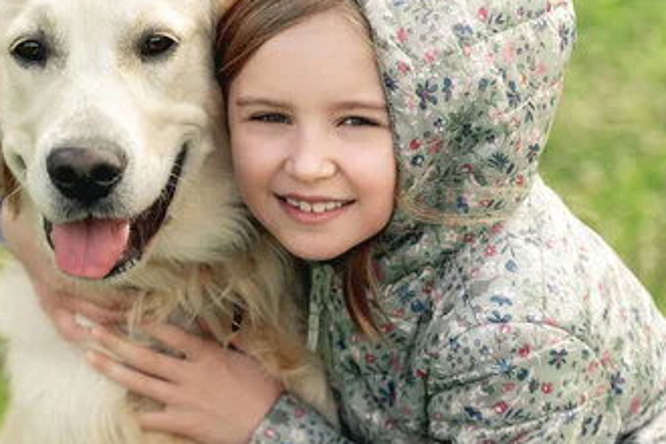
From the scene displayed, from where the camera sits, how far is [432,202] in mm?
2502

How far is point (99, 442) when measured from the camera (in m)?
2.76

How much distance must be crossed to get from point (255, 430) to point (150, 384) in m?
0.23

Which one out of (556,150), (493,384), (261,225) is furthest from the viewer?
(556,150)

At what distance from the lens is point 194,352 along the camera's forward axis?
2814mm

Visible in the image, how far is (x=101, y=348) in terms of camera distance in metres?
2.81

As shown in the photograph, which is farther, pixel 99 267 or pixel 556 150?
pixel 556 150

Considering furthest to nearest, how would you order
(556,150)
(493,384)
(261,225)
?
(556,150), (261,225), (493,384)

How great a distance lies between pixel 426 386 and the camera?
2569mm

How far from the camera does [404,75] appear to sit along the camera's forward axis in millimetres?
2327

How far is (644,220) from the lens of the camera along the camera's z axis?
4.43 m

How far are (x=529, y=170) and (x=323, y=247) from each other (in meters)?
0.38

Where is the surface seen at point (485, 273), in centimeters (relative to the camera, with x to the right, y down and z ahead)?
(26, 9, 245)

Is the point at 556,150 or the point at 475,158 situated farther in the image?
the point at 556,150

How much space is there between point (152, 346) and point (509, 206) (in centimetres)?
80

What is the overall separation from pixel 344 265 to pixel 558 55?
54 centimetres

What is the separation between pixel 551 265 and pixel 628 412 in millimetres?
336

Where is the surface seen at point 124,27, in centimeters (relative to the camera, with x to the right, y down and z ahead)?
(-38, -36, 263)

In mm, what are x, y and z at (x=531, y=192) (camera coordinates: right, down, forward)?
(357, -53, 2586)

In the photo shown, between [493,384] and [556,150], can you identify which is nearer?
[493,384]

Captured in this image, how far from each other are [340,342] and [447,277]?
0.30 meters

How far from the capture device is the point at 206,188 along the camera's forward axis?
2787 millimetres

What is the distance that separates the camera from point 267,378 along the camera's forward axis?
281 cm
